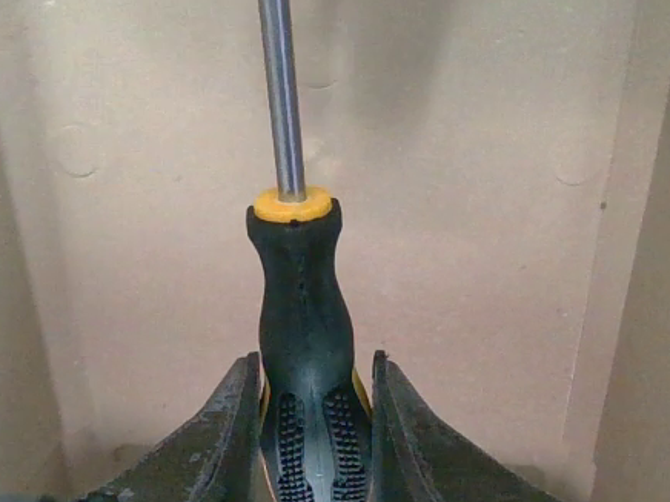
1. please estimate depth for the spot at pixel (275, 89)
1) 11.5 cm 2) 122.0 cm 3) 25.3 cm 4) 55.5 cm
1) 11.5 cm
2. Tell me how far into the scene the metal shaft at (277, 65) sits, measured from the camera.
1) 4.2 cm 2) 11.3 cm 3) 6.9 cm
2) 11.3 cm
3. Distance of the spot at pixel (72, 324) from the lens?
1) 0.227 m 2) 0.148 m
1) 0.227 m
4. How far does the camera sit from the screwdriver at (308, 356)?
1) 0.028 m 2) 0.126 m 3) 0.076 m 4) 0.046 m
2) 0.126 m
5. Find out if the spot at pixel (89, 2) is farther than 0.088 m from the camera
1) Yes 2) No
1) Yes
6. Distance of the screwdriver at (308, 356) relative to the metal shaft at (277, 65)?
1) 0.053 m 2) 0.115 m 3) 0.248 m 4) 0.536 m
1) 0.053 m
